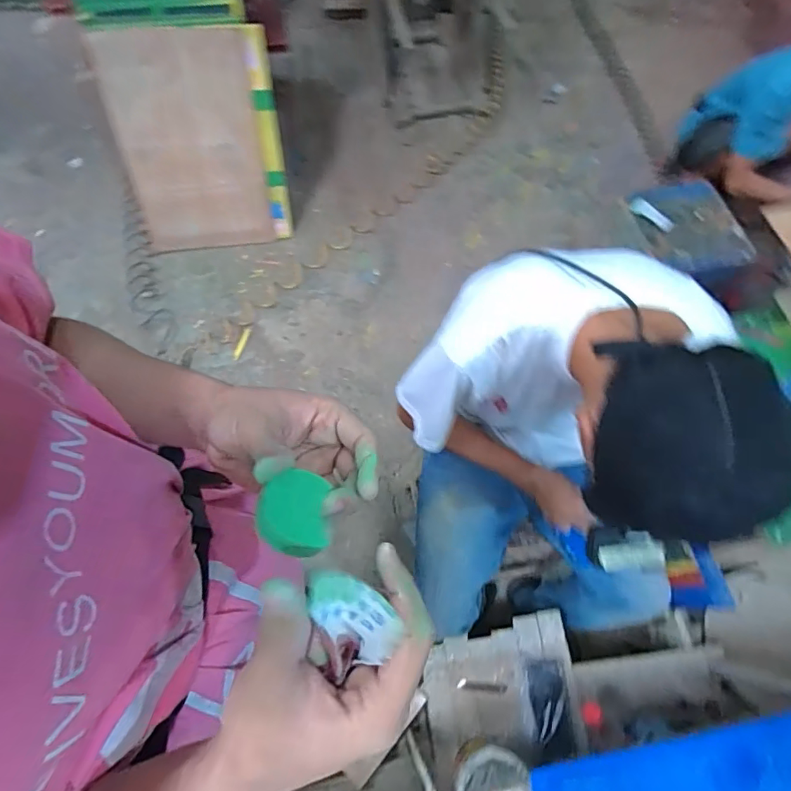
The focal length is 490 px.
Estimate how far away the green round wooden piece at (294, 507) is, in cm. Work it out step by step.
Endpoints: (294, 467), (294, 557)
Actual span ≈ 4.4 cm
Apparent span = 557 − 467 = 90 px
Depth = focal length × actual span / apparent span = 490 × 4.4 / 90 = 24.0 cm
